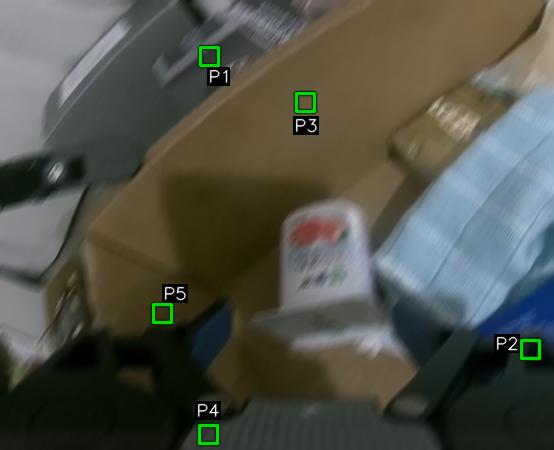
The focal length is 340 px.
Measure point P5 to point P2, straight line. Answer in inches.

7

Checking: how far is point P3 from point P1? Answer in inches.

15

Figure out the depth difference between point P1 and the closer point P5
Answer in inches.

11

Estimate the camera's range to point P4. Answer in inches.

2

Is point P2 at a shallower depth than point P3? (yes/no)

Yes

